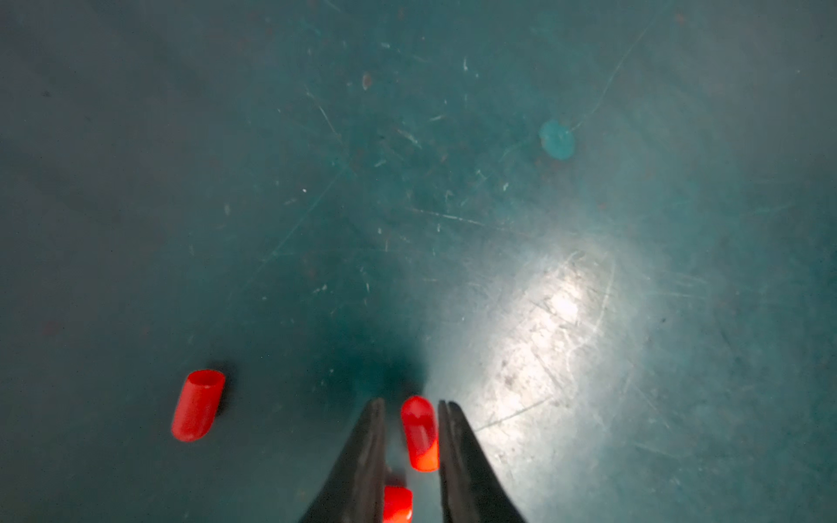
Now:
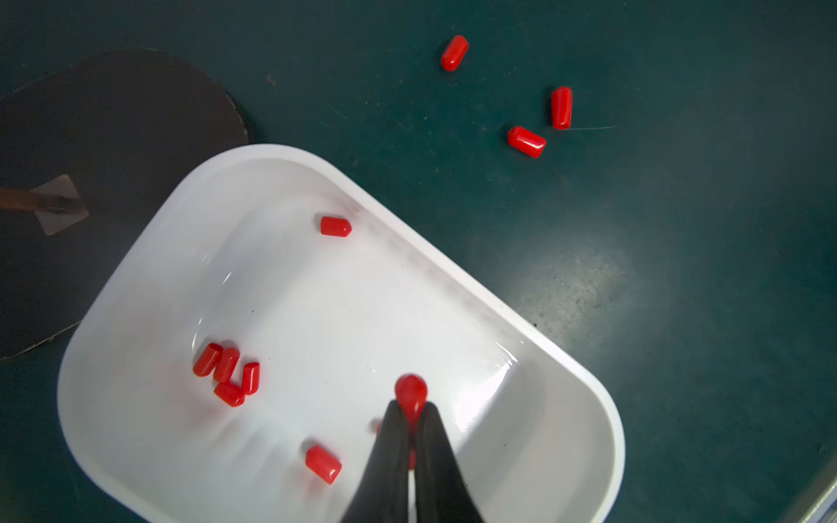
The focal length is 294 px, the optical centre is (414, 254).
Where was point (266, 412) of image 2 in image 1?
out of view
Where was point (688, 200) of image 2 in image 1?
[691, 472]
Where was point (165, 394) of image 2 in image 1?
out of view
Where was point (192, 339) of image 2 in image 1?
out of view
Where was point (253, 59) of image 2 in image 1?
out of view
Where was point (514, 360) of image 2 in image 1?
out of view
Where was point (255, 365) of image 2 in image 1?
out of view
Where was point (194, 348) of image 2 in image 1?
out of view
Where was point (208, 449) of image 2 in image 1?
out of view
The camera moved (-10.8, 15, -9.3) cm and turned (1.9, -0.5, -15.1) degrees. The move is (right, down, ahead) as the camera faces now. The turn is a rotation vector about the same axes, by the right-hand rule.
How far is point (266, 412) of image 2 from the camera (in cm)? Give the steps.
Same point in image 1: out of view, so can't triangulate
Depth ≈ 18.9 cm
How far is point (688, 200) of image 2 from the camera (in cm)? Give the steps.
Same point in image 1: (691, 472)
Lens distortion: small, but non-square pixels can throw off triangulation
Depth ≈ 20.8 cm
